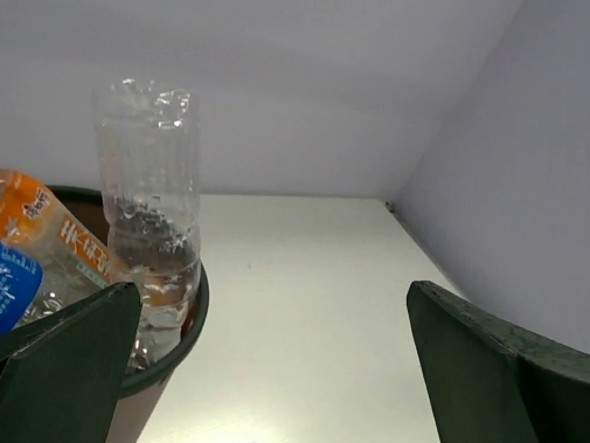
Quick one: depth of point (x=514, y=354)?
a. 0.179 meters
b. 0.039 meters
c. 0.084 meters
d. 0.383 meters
c
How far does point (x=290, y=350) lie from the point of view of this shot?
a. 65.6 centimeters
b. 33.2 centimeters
a
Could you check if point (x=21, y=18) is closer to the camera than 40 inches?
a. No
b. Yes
b
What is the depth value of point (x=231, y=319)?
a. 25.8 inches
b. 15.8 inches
a
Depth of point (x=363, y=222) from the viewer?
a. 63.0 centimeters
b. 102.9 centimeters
b
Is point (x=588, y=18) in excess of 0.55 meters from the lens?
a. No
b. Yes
b
